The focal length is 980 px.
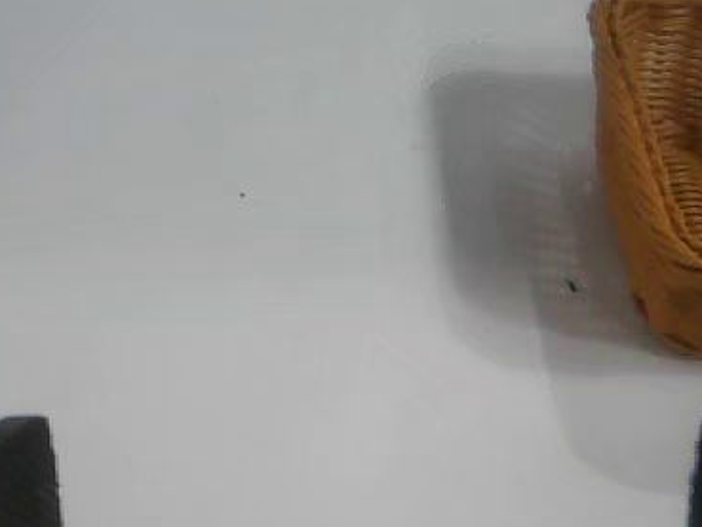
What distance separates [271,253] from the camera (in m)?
0.481

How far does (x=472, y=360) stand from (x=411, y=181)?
0.113 m

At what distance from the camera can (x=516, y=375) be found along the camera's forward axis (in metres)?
0.448

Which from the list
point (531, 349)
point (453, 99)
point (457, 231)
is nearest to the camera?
point (531, 349)

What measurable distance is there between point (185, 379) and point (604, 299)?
0.206m

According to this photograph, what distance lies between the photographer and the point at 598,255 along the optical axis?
0.494 m

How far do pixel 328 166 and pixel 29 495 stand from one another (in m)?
0.415

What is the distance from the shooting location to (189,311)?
458 mm

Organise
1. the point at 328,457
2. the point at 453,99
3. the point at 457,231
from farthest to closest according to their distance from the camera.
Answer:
the point at 453,99 → the point at 457,231 → the point at 328,457

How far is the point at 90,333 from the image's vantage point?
44.9 centimetres

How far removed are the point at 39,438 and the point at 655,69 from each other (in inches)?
17.92

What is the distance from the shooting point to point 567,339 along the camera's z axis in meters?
0.462

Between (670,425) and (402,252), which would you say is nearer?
(670,425)

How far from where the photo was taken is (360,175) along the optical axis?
1.694ft

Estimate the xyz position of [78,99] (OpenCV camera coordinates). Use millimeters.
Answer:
(-148, -89, 538)

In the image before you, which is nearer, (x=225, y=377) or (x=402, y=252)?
(x=225, y=377)

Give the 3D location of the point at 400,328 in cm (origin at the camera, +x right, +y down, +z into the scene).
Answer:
(2.3, 3.1, 46.0)

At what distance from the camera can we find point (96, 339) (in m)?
0.447

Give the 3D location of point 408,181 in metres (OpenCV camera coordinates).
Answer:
(0.030, -0.043, 0.517)

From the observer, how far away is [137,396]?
431mm

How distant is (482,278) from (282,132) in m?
0.140

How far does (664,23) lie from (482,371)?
20.4 cm

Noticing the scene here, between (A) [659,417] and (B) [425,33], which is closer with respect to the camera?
(A) [659,417]
